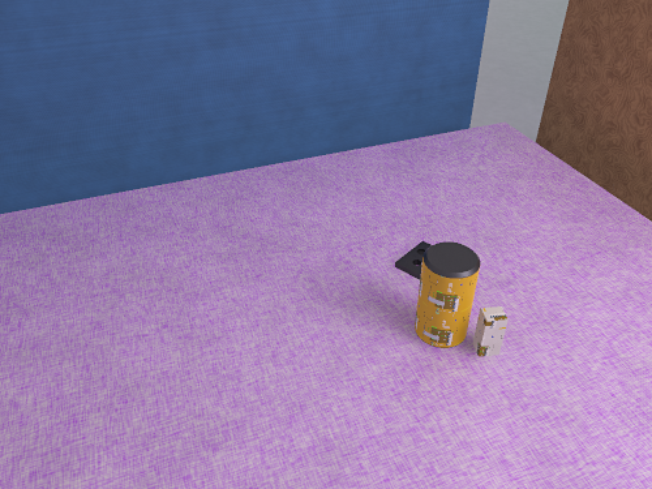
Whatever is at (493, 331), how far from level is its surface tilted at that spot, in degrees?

90

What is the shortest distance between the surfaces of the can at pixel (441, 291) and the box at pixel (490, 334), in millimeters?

10

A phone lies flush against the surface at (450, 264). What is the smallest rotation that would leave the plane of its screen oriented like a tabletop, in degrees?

0

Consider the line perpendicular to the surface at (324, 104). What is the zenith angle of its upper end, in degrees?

90

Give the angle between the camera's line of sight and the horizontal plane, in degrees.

37

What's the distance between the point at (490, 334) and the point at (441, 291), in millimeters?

86

